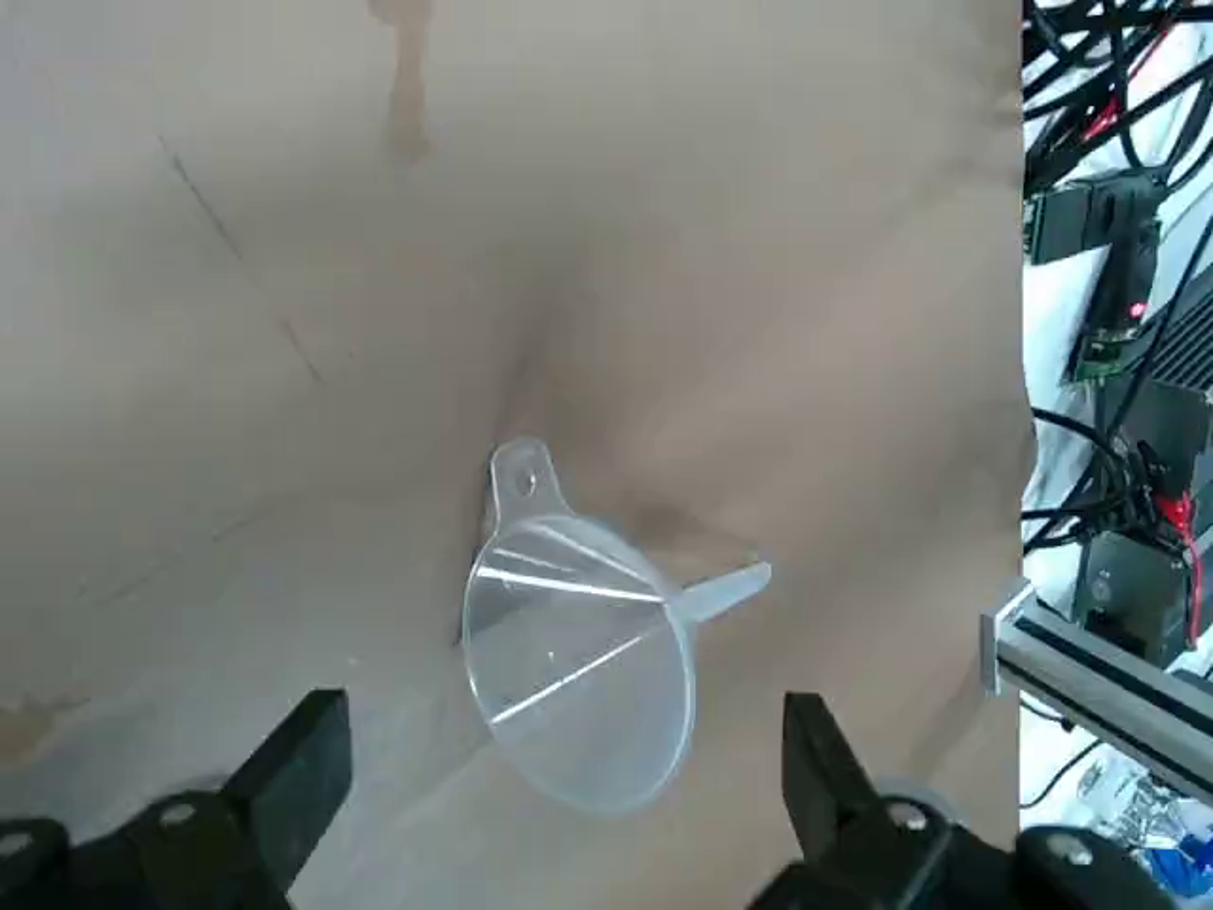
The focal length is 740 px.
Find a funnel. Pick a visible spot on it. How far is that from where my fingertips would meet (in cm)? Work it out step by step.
Where the fingertips would meet: at (570, 704), depth ≈ 15.6 cm
Funnel: at (579, 655), depth ≈ 24.6 cm
Forward = object depth − fingertip depth = 24.6 − 15.6 = 9.0 cm
Right of the fingertips ≈ -0.2 cm
Down from the fingertips ≈ 1.3 cm
Straight-line distance = √(forward² + right² + down²) = √(9.0² + (-0.2)² + 1.3²) = 9.1 cm
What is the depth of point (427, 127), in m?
0.180
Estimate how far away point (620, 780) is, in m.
0.217
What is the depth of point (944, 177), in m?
0.288
